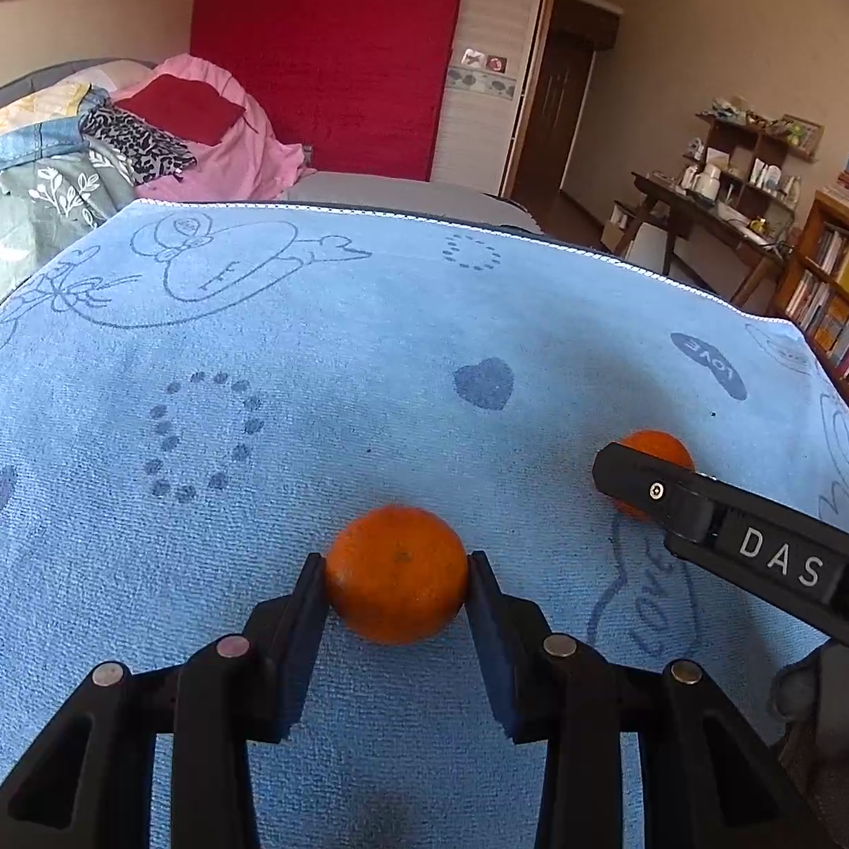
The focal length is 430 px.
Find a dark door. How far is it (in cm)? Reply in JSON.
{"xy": [549, 124], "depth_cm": 376.6}
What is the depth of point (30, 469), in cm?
13.2
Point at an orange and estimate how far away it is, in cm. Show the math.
Location: (398, 573)
Endpoints: (324, 574), (467, 574)
Size in pixels = 467 − 324 = 143 px
Actual size ≈ 3.8 cm
Depth = focal length × actual size / size in pixels = 430 × 3.8 / 143 = 11.4 cm
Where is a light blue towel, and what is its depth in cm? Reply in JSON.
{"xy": [288, 439], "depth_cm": 16.3}
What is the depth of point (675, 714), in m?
0.054
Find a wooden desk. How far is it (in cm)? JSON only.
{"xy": [702, 214], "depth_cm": 133.9}
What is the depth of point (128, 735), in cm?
5.3
